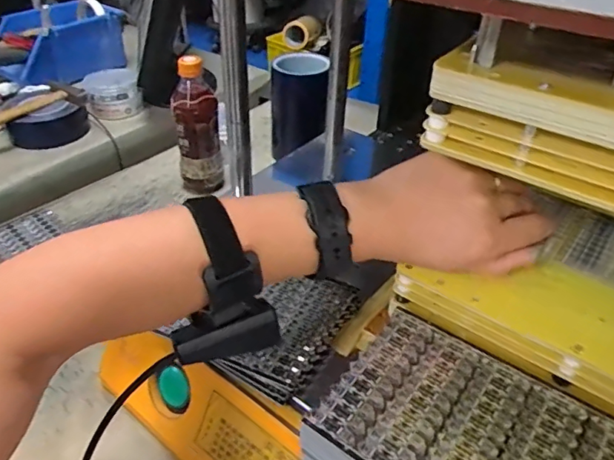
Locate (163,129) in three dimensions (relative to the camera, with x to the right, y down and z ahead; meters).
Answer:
(-0.264, -0.186, 0.933)

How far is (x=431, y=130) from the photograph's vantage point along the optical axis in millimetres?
310

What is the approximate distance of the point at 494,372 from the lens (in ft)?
1.107

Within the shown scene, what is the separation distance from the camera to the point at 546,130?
272 mm

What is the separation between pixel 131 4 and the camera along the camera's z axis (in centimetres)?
145.9

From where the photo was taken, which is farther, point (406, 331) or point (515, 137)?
point (406, 331)

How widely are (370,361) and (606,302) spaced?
0.158 metres

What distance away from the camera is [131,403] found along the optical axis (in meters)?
0.444

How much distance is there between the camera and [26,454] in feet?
1.407

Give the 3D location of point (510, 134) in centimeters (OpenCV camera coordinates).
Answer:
(11.1, -5.3, 28.9)

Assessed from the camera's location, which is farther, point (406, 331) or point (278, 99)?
point (278, 99)

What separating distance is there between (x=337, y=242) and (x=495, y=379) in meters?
0.131

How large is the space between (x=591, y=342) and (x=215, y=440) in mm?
277

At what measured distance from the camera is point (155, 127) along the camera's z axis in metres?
0.932

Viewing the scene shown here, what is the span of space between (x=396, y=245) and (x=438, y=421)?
107 mm

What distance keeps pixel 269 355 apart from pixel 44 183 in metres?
0.587

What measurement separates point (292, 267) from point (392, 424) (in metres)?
0.108

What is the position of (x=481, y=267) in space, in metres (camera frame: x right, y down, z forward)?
(0.114, 0.025, 0.349)

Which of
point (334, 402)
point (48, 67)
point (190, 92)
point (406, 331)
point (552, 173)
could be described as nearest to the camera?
point (552, 173)

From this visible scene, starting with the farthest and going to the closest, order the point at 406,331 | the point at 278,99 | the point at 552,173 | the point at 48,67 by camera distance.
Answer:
the point at 48,67 → the point at 278,99 → the point at 406,331 → the point at 552,173

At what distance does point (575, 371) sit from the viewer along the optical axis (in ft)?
1.108

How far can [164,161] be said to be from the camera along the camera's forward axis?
2.787ft

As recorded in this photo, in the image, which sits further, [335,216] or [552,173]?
[335,216]
